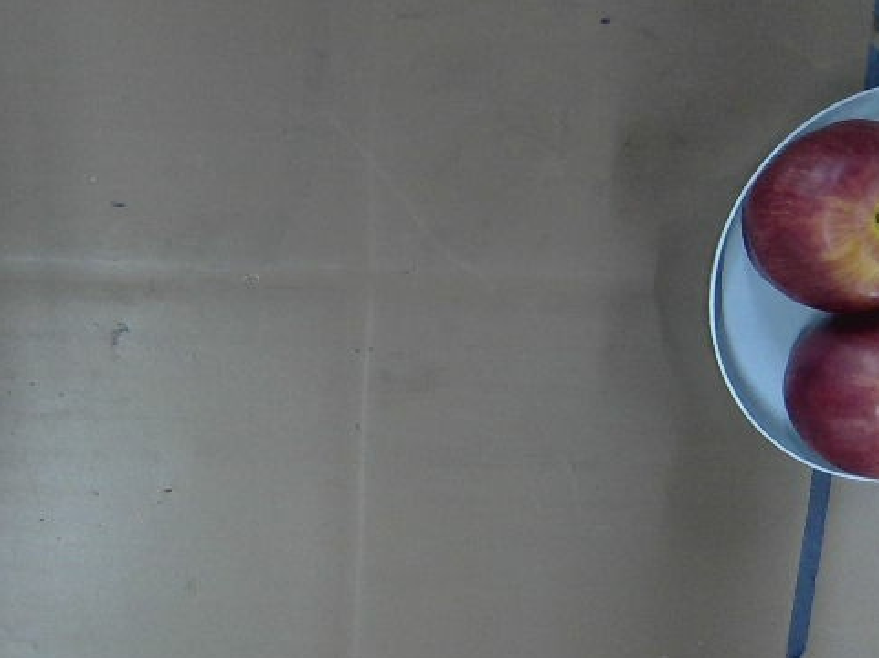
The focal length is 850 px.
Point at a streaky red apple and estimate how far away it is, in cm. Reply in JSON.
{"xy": [823, 205], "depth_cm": 32.9}
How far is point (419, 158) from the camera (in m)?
0.390
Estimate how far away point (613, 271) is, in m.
0.400
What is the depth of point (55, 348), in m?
0.407
